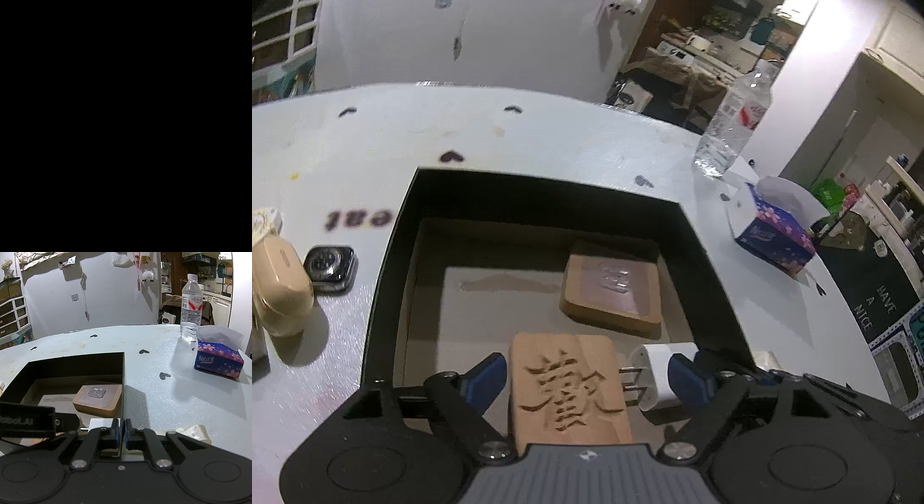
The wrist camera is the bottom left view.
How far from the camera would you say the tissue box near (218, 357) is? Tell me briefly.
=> Seen from the camera, the tissue box near (218, 357) lies at a depth of 25.9 centimeters.
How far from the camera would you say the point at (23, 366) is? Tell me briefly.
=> Seen from the camera, the point at (23, 366) lies at a depth of 37.6 centimeters.
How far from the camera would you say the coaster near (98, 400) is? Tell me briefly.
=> Seen from the camera, the coaster near (98, 400) lies at a depth of 22.0 centimeters.
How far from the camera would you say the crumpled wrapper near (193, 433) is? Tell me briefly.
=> Seen from the camera, the crumpled wrapper near (193, 433) lies at a depth of 16.6 centimeters.
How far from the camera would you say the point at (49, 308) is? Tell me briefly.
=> Seen from the camera, the point at (49, 308) lies at a depth of 99.4 centimeters.
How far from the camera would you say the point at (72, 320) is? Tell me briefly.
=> Seen from the camera, the point at (72, 320) lies at a depth of 107.6 centimeters.
